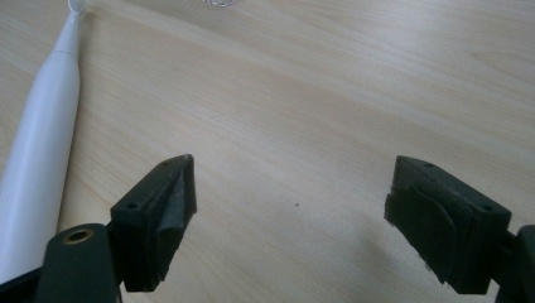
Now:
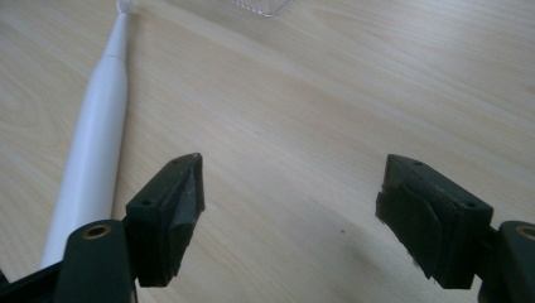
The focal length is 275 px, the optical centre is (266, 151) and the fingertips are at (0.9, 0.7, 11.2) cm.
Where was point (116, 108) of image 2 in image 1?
[64, 102]
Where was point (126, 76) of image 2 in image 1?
[78, 72]
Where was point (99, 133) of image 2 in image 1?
[44, 127]
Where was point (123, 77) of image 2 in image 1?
[74, 73]
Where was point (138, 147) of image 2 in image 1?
[90, 140]
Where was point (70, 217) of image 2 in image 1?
[7, 222]
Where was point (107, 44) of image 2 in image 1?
[57, 41]
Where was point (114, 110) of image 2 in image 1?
[62, 104]
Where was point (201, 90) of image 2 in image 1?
[155, 81]
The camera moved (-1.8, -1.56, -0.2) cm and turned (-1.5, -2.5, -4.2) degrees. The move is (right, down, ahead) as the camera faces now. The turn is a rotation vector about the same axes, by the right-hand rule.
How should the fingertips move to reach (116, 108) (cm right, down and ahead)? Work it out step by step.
Match in image 1: (64, 102)
Lens distortion: small
Corrected for the turn = (64, 102) rotated by (1.5, 2.5, 4.2) degrees = (85, 82)
Shift in x = 85 - 116 = -31 px
Pixels from centre = 85 - 266 = -181 px
Depth = (focal length × move right - pixels from centre × move ahead) / shift = (275 × (-1.8) - (-181) × (-0.2)) / (-31) = (-495 - 36.2) / (-31) = -531.2 / (-31) = 17.1 cm
Right of the camera = (x - centre x) × depth / focal length = (116 - 266) × 17.1 / 275 = -9.3 cm
Down from the camera = (y - centre y) × depth / focal length = (108 - 151) × 17.1 / 275 = -2.7 cm
Offset = (right, down, depth) - fingertips = (-9.3, -2.7, 17.1) - (0.9, 0.7, 11.2) = (-10.2, -3.4, 5.9) cm
Between the fingers? no
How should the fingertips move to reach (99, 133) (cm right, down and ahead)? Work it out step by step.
Match in image 1: (44, 127)
Lens distortion: small
Corrected for the turn = (44, 127) rotated by (1.5, 2.5, 4.2) degrees = (65, 105)
Shift in x = 65 - 99 = -34 px
Pixels from centre = 65 - 266 = -201 px
Depth = (focal length × move right - pixels from centre × move ahead) / shift = (275 × (-1.8) - (-201) × (-0.2)) / (-34) = (-495 - 40.2) / (-34) = -535.2 / (-34) = 15.7 cm
Right of the camera ≈ -9.7 cm
Down from the camera ≈ -1.0 cm
Offset = (right, down, depth) - fingertips = (-9.7, -1.0, 15.7) - (0.9, 0.7, 11.2) = (-10.6, -1.7, 4.5) cm
Between the fingers? no
